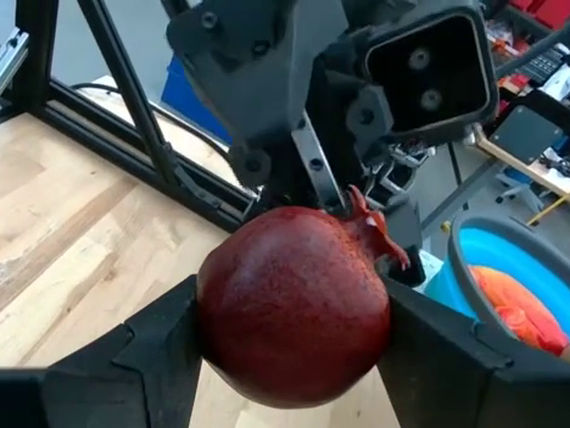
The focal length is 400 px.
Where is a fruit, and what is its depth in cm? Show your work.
Pixel: (292, 299)
Edge pixels: (243, 227), (366, 372)
Apparent size = sqrt((366 - 243)^2 + (372 - 227)^2) = 190 px
Actual size: about 3.8 cm
Distance from the camera = focal length * actual size / apparent size = 400 * 3.8 / 190 = 8.0 cm
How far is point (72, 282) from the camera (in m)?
0.392
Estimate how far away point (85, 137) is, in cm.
52.6
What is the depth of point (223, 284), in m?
0.079
